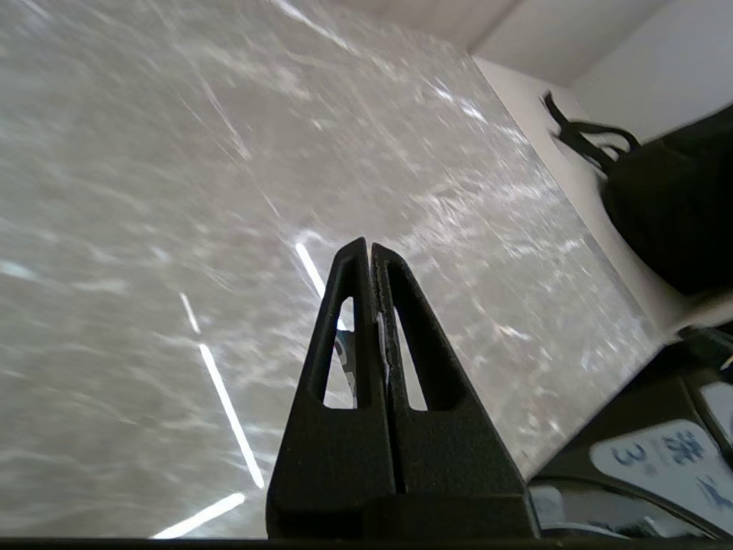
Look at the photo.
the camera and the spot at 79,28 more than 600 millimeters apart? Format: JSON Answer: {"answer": false}
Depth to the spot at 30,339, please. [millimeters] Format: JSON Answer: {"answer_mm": 192}
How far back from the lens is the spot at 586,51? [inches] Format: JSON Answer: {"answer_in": 36.6}
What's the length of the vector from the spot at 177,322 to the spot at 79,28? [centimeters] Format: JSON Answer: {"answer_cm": 20.6}
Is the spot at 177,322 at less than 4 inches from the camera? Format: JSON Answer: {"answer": false}
